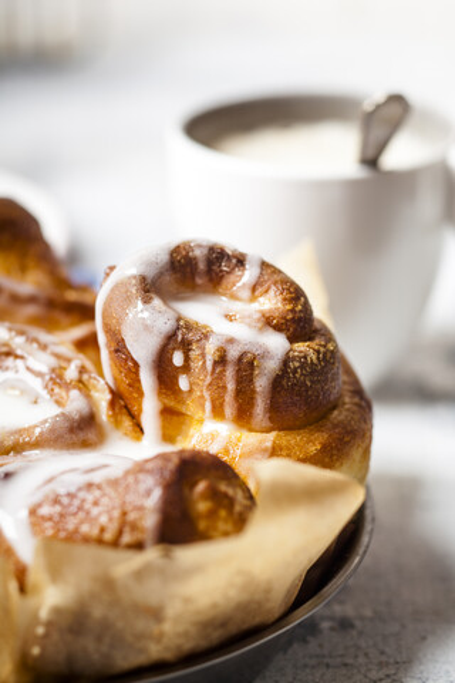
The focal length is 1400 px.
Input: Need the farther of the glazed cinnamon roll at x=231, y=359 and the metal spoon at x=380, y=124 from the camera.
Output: metal spoon
